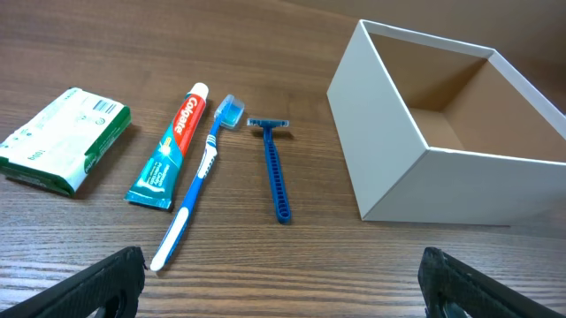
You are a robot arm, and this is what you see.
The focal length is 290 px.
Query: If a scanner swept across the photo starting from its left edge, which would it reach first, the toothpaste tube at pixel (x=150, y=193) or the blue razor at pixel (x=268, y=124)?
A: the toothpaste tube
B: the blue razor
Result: A
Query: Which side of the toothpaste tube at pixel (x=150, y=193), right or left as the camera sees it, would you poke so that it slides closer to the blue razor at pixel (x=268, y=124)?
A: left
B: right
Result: A
